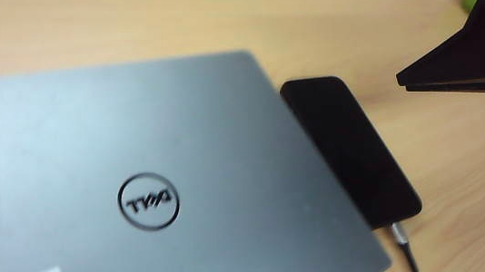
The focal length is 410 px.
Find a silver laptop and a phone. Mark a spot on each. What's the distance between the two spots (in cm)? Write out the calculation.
Silver laptop: at (101, 194), depth ~ 25.3 cm
Phone: at (322, 103), depth ~ 40.7 cm
Offset in the image plane ~ 18.8 cm
Depth offset = 40.7 - 25.3 = 15.4 cm
Total distance = sqrt(offset in the image plane**2 + depth offset**2) = sqrt(18.8**2 + 15.4**2) = 24.3 cm
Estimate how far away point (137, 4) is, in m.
0.40
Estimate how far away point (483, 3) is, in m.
0.29
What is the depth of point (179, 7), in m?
0.42
